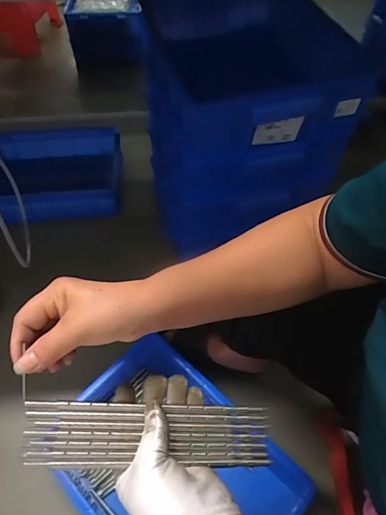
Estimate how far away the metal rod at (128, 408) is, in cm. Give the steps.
Endpoints: (23, 406), (264, 408)
Actual size ~ 22.1 cm
Size in pixels = sqrt((264 - 23)**2 + (408 - 406)**2) = 241 px
Focal length ~ 380 px
Depth = focal length * actual size / size in pixels = 380 * 22.1 / 241 = 34.8 cm
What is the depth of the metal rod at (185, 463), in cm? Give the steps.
Endpoints: (25, 465), (271, 462)
Actual size ~ 20.8 cm
Size in pixels = sqrt((271 - 25)**2 + (465 - 462)**2) = 246 px
Depth = focal length * actual size / size in pixels = 380 * 20.8 / 246 = 32.1 cm
